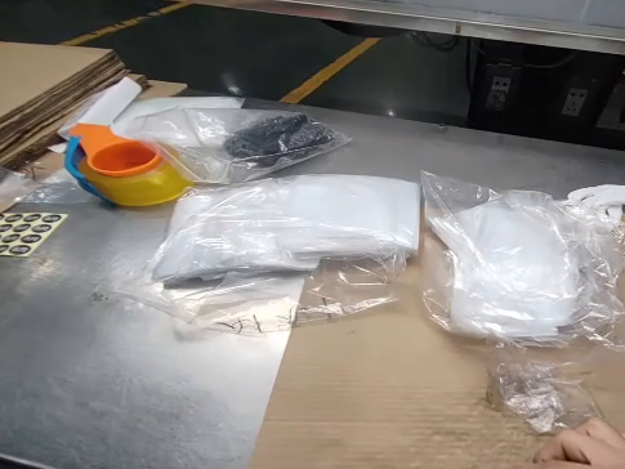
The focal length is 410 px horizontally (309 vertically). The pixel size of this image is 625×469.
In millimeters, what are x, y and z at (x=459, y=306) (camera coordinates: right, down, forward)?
(139, 91, 367)

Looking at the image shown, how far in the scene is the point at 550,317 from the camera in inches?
13.40

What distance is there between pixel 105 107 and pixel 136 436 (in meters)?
0.585

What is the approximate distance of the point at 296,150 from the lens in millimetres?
614

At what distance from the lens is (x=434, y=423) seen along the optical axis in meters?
0.302

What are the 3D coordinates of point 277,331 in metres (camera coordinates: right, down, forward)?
(-0.032, 0.128, 0.415)

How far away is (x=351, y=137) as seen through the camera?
66.3 centimetres

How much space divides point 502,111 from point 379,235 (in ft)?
1.980

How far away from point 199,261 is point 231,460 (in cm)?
25.4

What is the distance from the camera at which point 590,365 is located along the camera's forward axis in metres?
0.307

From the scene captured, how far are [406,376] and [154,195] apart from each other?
1.417 ft

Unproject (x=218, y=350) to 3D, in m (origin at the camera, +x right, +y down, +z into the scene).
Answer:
(-0.086, 0.148, 0.414)

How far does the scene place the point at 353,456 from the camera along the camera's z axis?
0.298m

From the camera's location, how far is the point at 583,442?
0.179 metres

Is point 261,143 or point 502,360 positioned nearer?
point 502,360

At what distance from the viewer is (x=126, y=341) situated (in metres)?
0.447

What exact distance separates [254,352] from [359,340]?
101 millimetres

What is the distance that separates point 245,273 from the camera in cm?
46.7

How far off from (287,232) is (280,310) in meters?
0.110
